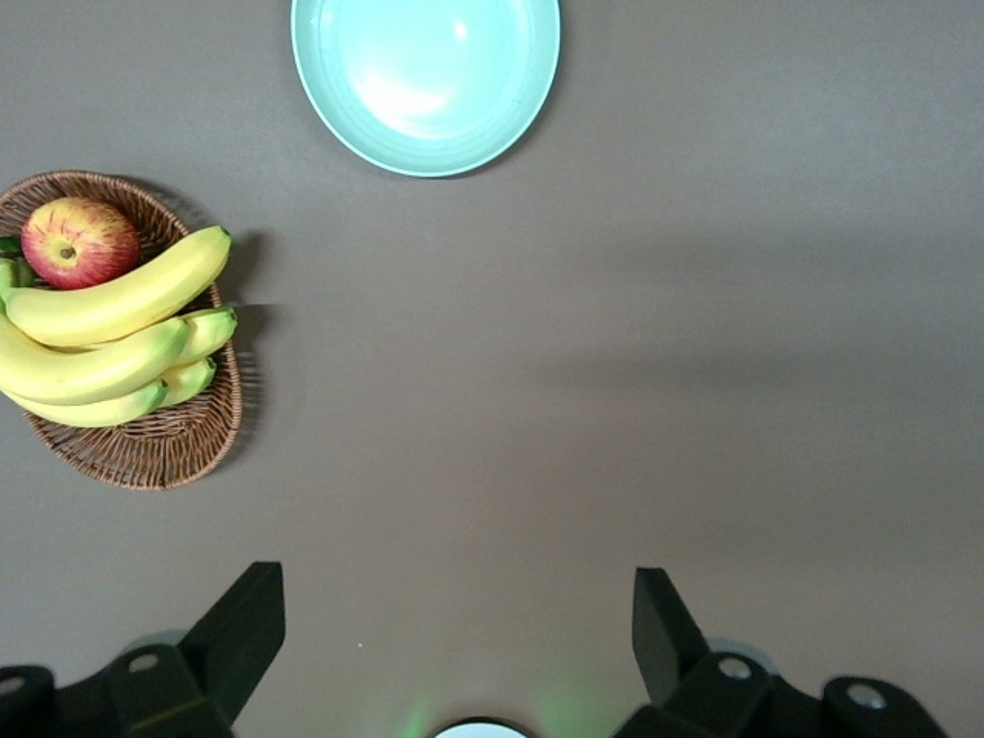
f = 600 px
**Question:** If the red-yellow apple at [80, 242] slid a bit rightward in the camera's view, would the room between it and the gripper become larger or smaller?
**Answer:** smaller

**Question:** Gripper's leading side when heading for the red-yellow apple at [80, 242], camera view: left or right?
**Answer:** left

